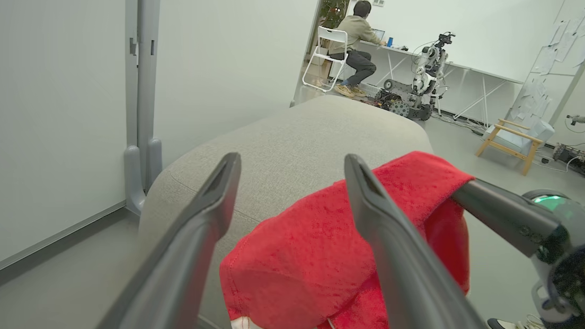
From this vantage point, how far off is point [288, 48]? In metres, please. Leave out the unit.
1.223
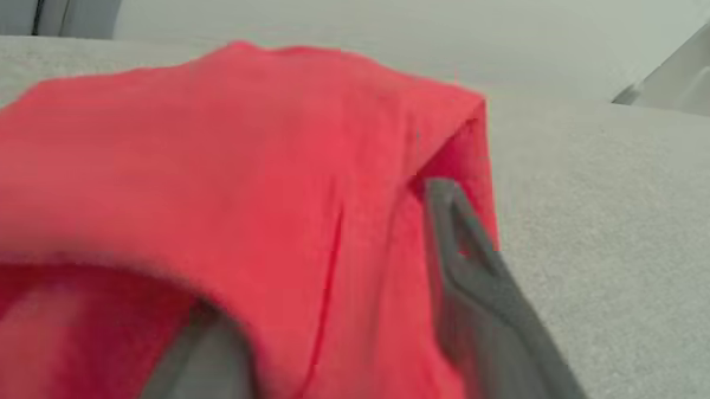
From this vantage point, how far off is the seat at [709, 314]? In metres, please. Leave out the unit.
0.363
